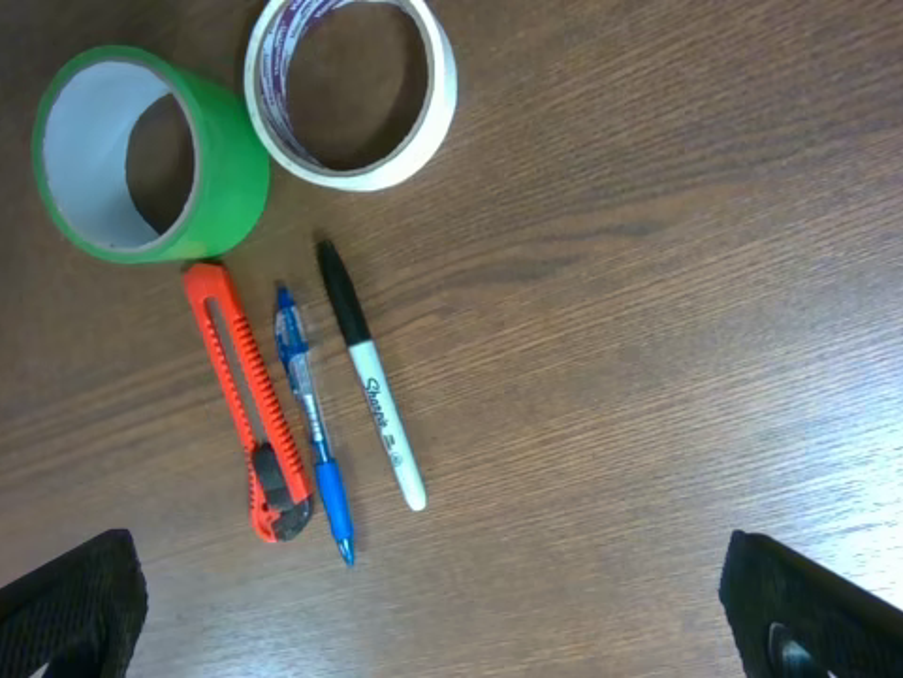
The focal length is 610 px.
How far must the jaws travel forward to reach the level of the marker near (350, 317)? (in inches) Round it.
8 in ahead.
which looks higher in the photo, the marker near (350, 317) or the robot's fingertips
In the photo, the marker near (350, 317) appears higher than the robot's fingertips.
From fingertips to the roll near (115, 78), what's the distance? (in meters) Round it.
approx 0.27 m
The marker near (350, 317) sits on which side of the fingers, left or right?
Left, judging by the image.
